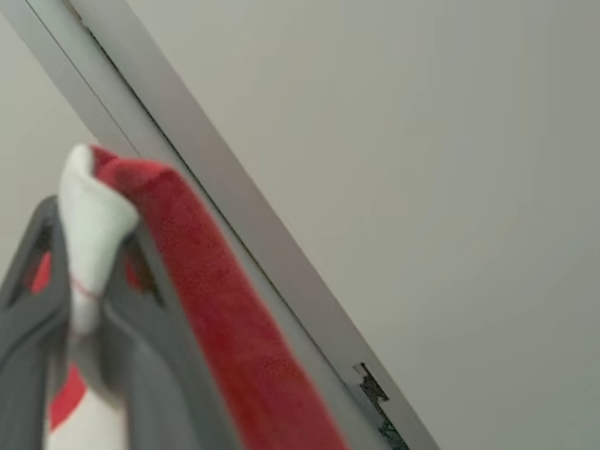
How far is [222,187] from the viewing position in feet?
1.35

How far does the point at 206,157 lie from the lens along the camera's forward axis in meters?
0.41

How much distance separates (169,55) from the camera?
15.01 inches

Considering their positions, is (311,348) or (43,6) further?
(311,348)

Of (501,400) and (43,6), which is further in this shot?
(501,400)

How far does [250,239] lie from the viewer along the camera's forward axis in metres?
0.42

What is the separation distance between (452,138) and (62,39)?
0.806ft

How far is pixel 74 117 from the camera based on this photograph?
390 millimetres

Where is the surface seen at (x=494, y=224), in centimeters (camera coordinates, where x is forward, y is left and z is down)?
(42.6, -11.2, -0.2)

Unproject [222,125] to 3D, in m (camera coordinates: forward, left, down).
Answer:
(0.398, 0.048, -0.064)

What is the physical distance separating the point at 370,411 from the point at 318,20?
0.27 meters

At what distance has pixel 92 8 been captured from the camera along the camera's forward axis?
0.36 m

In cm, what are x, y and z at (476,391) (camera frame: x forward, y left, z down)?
(47.2, -11.1, 10.9)

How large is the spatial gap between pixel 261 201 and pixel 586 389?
23.9 centimetres

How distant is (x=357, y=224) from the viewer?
0.42 meters

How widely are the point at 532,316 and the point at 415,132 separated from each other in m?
0.14

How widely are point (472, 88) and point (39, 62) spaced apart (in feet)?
0.86

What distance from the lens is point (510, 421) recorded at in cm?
48.1

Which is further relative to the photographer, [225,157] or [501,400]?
[501,400]

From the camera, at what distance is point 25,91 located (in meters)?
0.38

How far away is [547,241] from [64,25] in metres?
0.32
